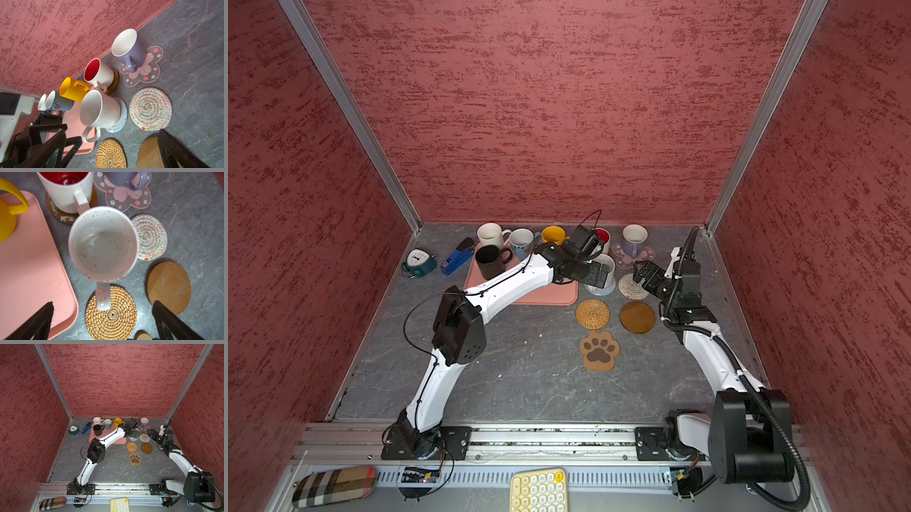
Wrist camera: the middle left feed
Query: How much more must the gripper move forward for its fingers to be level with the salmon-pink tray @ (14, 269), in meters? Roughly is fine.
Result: 0.10 meters
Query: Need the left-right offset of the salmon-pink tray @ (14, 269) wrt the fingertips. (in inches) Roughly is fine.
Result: Left 7 inches
